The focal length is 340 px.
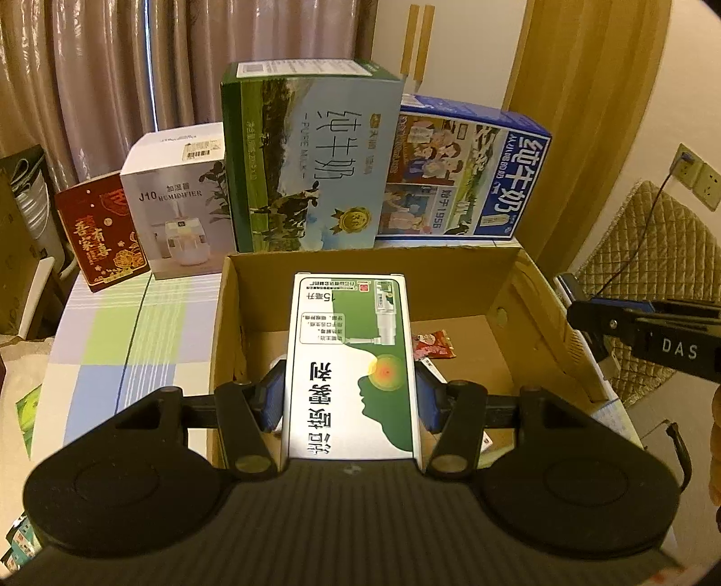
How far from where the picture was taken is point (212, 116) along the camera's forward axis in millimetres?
1098

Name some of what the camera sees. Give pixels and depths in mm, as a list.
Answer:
- checked tablecloth [135, 325]: 388 mm
- white-and-green box [352, 365]: 137 mm
- red packet [433, 345]: 408 mm
- open carton [532, 289]: 349 mm

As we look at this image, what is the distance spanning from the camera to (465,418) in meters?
0.078

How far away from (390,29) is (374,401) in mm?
1119

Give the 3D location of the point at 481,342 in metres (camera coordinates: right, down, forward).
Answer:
(0.177, 0.079, 0.432)

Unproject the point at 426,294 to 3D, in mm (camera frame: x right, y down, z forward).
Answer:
(90, 11, 401)

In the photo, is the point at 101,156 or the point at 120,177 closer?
the point at 120,177

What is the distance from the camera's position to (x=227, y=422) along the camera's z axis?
2.96 inches

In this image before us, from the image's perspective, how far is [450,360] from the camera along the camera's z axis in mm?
409

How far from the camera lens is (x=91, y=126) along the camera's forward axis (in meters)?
0.930

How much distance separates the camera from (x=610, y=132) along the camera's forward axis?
22.89 inches

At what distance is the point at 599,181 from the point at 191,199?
0.949m

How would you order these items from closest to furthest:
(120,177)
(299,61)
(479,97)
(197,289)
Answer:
1. (120,177)
2. (299,61)
3. (197,289)
4. (479,97)

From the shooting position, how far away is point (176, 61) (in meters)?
0.879

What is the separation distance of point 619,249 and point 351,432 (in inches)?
36.22

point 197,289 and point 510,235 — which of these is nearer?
point 197,289

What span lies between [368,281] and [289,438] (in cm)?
8.3

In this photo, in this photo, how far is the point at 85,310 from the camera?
385mm
